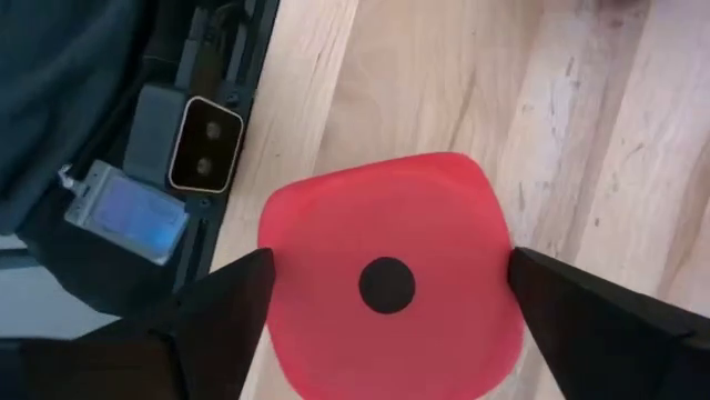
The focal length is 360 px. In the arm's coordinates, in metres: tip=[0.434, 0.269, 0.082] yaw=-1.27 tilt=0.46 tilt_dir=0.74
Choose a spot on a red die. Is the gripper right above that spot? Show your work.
Red die: at (386, 286)
Going straight down, the gripper lands at: (394, 264)
Offset right in the image ~ -0.002 m
Offset up in the image ~ -0.007 m
Image right, in the arm's axes = (cos(yaw), sin(yaw)) = (cos(-1.27), sin(-1.27)) = (0.296, -0.955)
Image up, in the arm's axes = (-sin(yaw), cos(yaw)) = (0.955, 0.296)
Move = offset right * image right + offset up * image up = -0.002 * (0.296, -0.955) + (-0.007) * (0.955, 0.296) = (-0.007, 0.000) m
New position = tip + move = (0.434, 0.269) + (-0.007, 0.000) = (0.427, 0.269) m
Length of the move = sqrt((-0.007)**2 + 0.000**2) = 0.007 m
Lined up (within 0.02 m)? 0.007 < 0.02, so yes
